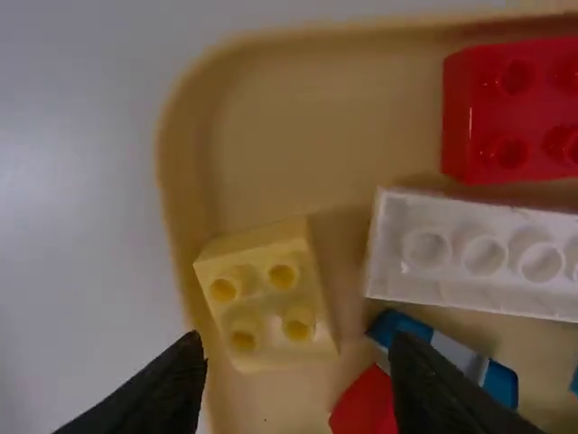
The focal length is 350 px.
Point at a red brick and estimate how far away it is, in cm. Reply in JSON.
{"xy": [506, 114], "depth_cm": 8.4}
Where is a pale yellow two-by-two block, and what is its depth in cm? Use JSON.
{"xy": [269, 298], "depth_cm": 10.0}
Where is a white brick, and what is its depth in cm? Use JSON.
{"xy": [479, 255], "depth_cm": 10.1}
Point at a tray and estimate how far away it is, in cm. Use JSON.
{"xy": [317, 117], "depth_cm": 10.3}
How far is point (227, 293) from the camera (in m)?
0.101
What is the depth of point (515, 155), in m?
0.086
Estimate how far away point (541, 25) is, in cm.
9.2
